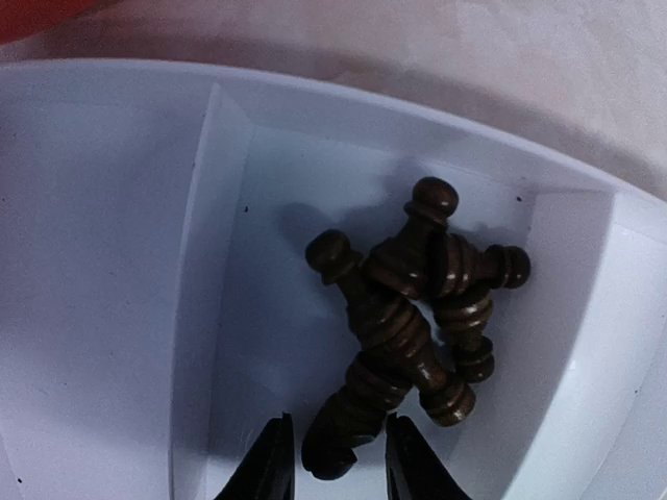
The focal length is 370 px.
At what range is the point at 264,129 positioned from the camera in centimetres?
8.6

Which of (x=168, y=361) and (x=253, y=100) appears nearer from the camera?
(x=253, y=100)

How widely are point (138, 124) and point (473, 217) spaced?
92 mm

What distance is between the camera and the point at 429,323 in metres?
0.09

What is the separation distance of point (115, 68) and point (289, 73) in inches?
1.80

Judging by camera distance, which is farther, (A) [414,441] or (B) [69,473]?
(B) [69,473]

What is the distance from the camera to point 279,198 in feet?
0.29

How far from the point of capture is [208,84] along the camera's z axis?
5.8 centimetres

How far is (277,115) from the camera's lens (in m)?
0.07

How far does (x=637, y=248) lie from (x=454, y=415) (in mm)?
83

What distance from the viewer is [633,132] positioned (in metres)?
0.09

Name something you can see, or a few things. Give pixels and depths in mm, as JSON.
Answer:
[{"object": "white tray", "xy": [104, 271], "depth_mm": 90}]

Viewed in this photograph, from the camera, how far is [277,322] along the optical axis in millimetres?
94

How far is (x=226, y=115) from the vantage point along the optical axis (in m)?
0.07

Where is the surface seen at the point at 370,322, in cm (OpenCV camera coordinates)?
(0.8, 1.6, 8.0)

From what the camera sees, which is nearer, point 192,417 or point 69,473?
point 192,417

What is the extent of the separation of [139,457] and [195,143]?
10.4 centimetres

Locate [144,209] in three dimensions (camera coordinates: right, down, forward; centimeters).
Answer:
(-5.0, -1.1, 8.8)
